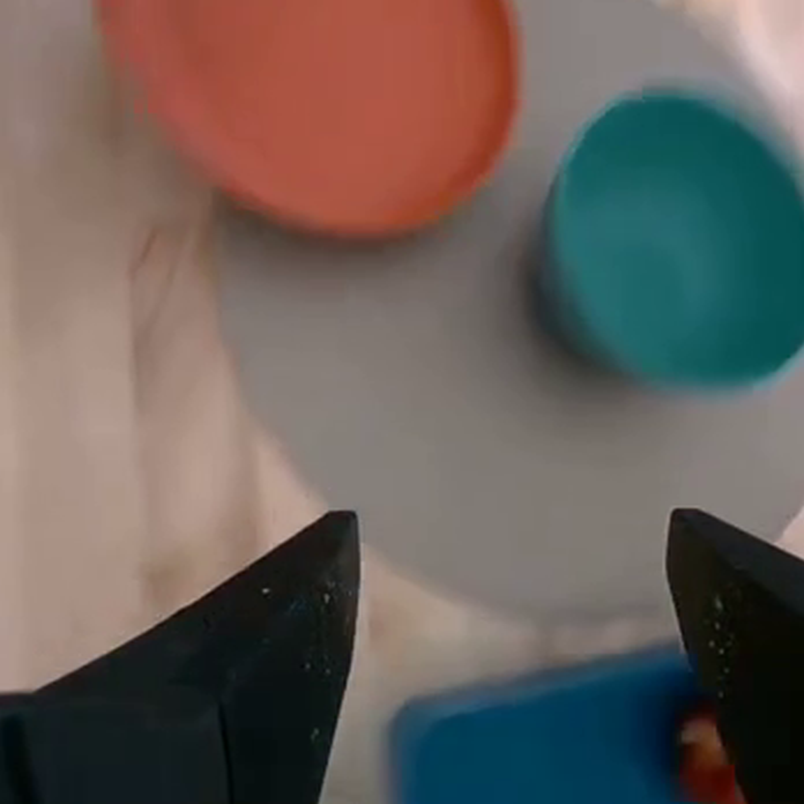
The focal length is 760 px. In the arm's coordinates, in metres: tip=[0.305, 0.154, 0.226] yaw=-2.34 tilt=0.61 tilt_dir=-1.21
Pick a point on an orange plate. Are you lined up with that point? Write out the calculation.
Orange plate: pixel (331, 93)
Going straight down, the gripper lands at: (326, 546)
Gap right in the picture ≈ -0.007 m
Gap up in the picture ≈ 0.213 m
Picture right, in the arm's axes = (cos(yaw), sin(yaw)) = (cos(-2.34), sin(-2.34)) = (-0.696, -0.718)
Picture up, in the arm's axes = (-sin(yaw), cos(yaw)) = (0.718, -0.696)
Move = gap right * picture right + gap up * picture up = -0.007 * (-0.696, -0.718) + 0.213 * (0.718, -0.696) = (0.158, -0.143) m
Target = tip + move = (0.305, 0.154) + (0.158, -0.143) = (0.463, 0.011) m
Distance to move = sqrt(0.158^2 + (-0.143)^2) = 0.213 m
Lined up (within 0.02 m)? 0.213 >= 0.02, so no
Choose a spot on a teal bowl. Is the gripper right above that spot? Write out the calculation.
Teal bowl: pixel (685, 246)
Going straight down, the gripper lands at: (326, 546)
Gap right in the picture ≈ 0.188 m
Gap up in the picture ≈ 0.161 m
Picture right, in the arm's axes = (cos(yaw), sin(yaw)) = (cos(-2.34), sin(-2.34)) = (-0.696, -0.718)
Picture up, in the arm's axes = (-sin(yaw), cos(yaw)) = (0.718, -0.696)
Move = gap right * picture right + gap up * picture up = 0.188 * (-0.696, -0.718) + 0.161 * (0.718, -0.696) = (-0.015, -0.247) m
Target = tip + move = (0.305, 0.154) + (-0.015, -0.247) = (0.290, -0.093) m
Distance to move = sqrt((-0.015)^2 + (-0.247)^2) = 0.247 m
Lined up (within 0.02 m)? 0.247 >= 0.02, so no
